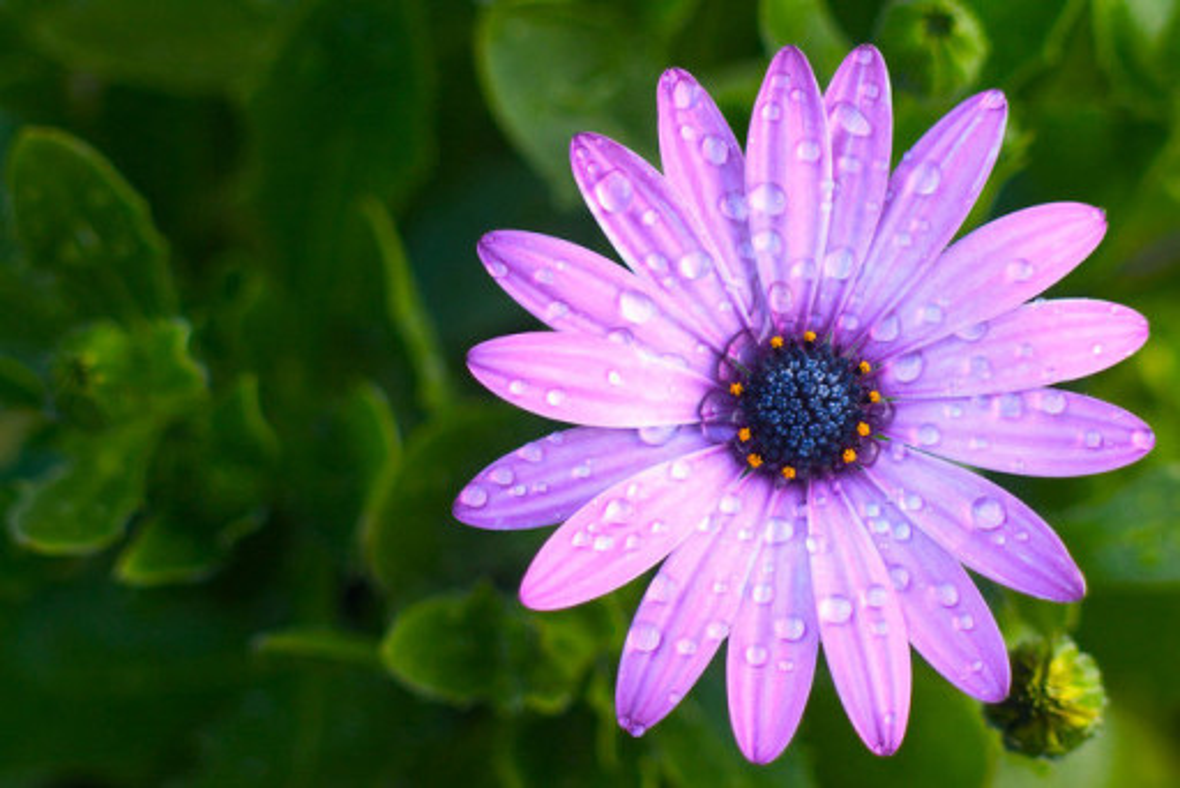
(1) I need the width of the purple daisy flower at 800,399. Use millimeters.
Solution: 60
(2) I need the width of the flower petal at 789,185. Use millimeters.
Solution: 7
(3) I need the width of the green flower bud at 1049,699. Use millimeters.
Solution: 11
